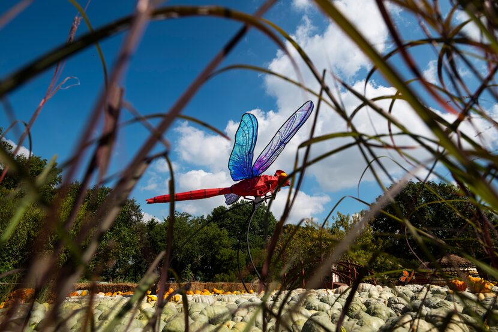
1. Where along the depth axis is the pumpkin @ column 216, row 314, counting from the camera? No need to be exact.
About 4.9 metres.
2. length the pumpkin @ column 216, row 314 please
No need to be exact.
About 0.4 metres.
